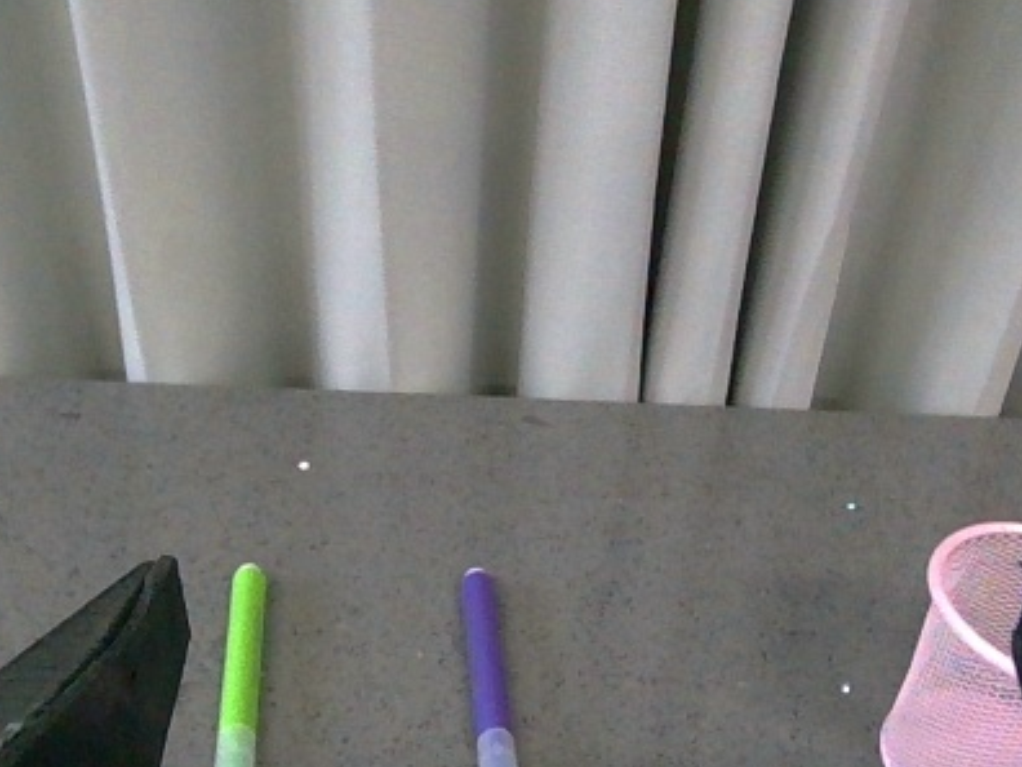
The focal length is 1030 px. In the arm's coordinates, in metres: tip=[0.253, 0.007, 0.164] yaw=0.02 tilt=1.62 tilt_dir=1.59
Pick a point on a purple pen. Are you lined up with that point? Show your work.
Purple pen: at (491, 690)
Where the gripper would land if lowered straight down: below the picture
Gap right in the picture ≈ -0.003 m
Gap up in the picture ≈ 0.251 m
Picture right, in the arm's axes = (cos(yaw), sin(yaw)) = (cos(0.02), sin(0.02)) = (1.000, 0.020)
Picture up, in the arm's axes = (-sin(yaw), cos(yaw)) = (-0.020, 1.000)
Move = gap right × picture right + gap up × picture up = -0.003 × (1.000, 0.020) + 0.251 × (-0.020, 1.000) = (-0.008, 0.251) m
Target = tip + move = (0.253, 0.007) + (-0.008, 0.251) = (0.245, 0.258) m
Length of the move = √((-0.008)² + 0.251²) = 0.251 m
Lined up (within 0.02 m)? 0.251 ≥ 0.02, so no
